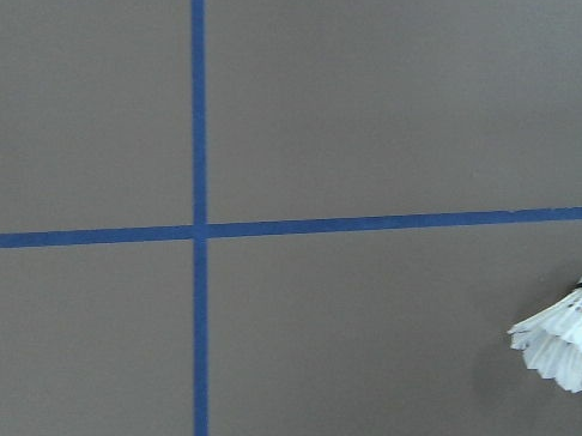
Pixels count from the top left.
Relative to the camera, pixel (x=344, y=98) sits at a depth of 419 mm.
Taking depth into account, pixel (x=325, y=23) and pixel (x=333, y=388) are 269 mm apart.
The estimated depth of pixel (x=333, y=388) from the camera is 403 mm.
The distance between the lens and pixel (x=308, y=12) is 423 mm.
The camera's distance to pixel (x=394, y=367) comes out to 406 mm.
